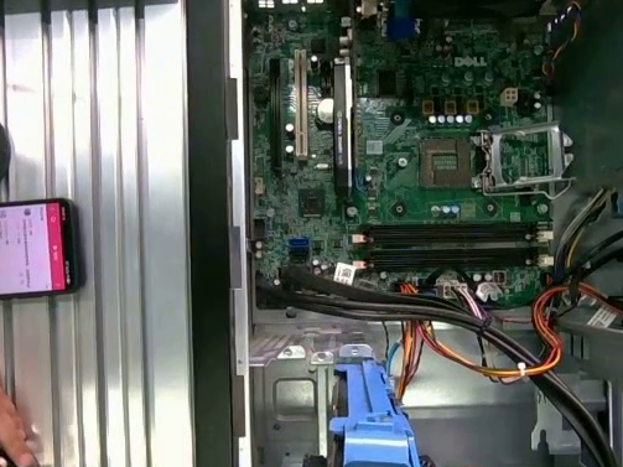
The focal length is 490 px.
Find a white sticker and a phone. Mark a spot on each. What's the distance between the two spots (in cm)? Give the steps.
White sticker: at (344, 270), depth: about 33.3 cm
Phone: at (11, 250), depth: about 40.2 cm
Difference across the image: about 27.7 cm
Depth difference = 40.2 - 33.3 = 6.9 cm
Distance = sqrt(difference across the image^2 + depth difference^2) = sqrt(27.7^2 + 6.9^2) = 28.5 cm
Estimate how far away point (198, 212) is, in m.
0.244
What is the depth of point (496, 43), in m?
0.403
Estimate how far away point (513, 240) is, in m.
0.400
